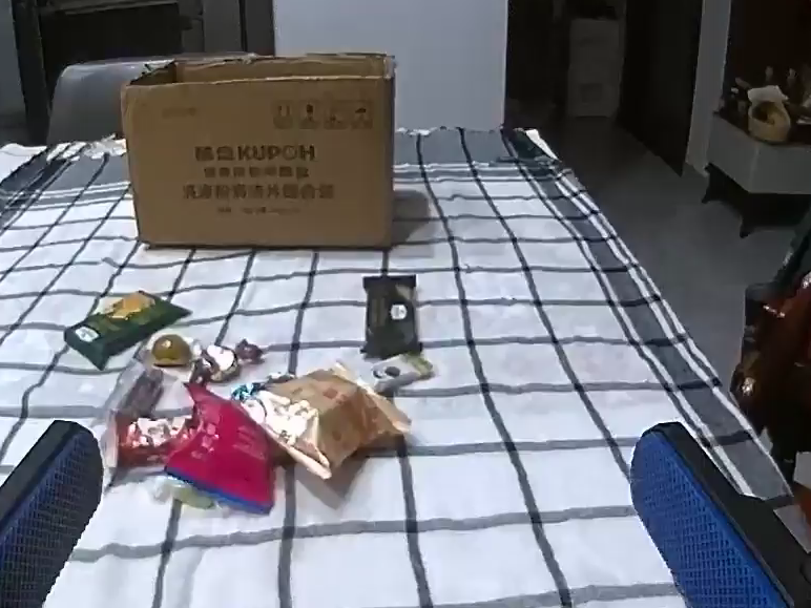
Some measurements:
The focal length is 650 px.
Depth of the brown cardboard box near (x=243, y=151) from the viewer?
Approx. 53.3 centimetres
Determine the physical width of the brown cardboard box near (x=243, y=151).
Approx. 22.9 centimetres
